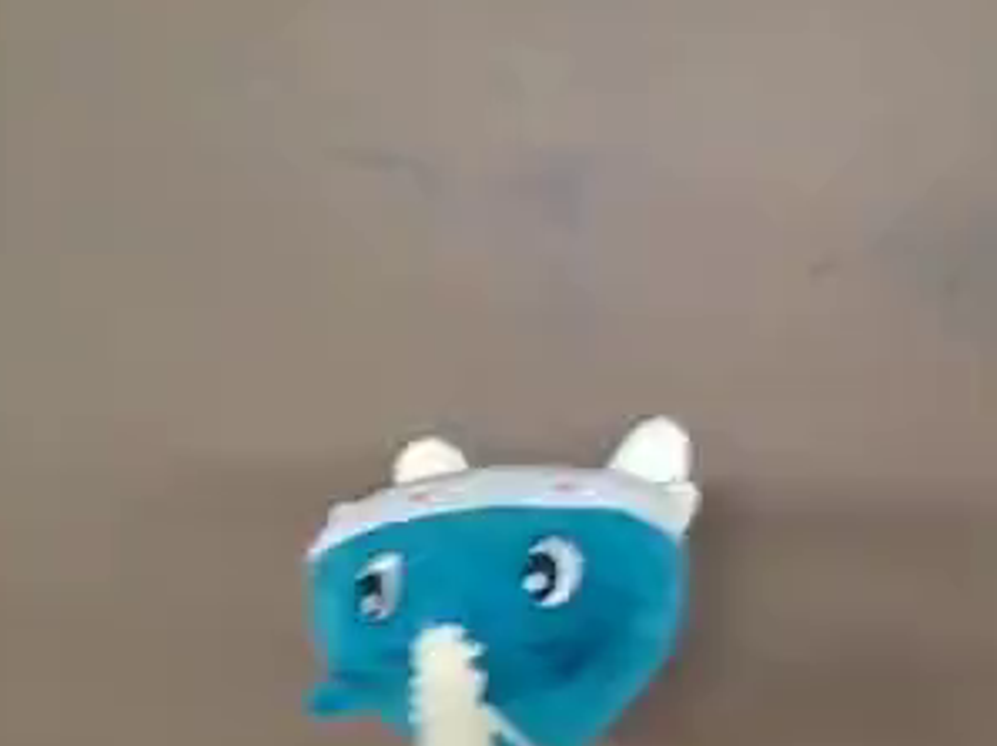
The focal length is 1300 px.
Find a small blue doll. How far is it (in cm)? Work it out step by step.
Position in the image: (496, 603)
Opposite edges: (312, 602), (684, 602)
Size in the image = 684 - 312 = 372 px
Actual size ≈ 13.4 cm
Depth = focal length · actual size / size in the image = 1300 · 13.4 / 372 = 46.8 cm
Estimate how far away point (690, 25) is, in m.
0.58
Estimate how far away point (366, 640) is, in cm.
44.8
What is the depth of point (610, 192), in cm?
58.9
